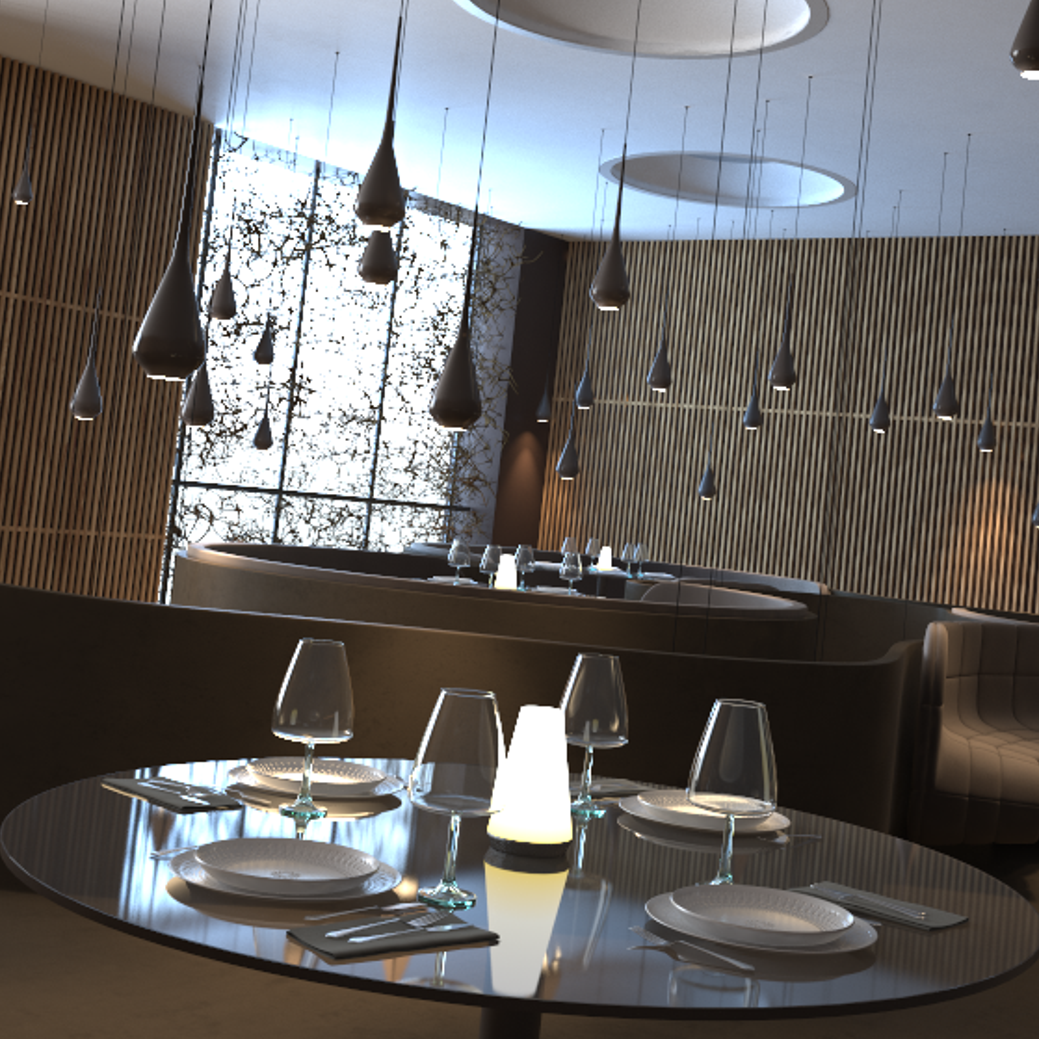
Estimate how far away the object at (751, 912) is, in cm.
235.6
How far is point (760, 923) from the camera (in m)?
2.348
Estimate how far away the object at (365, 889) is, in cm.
236.4
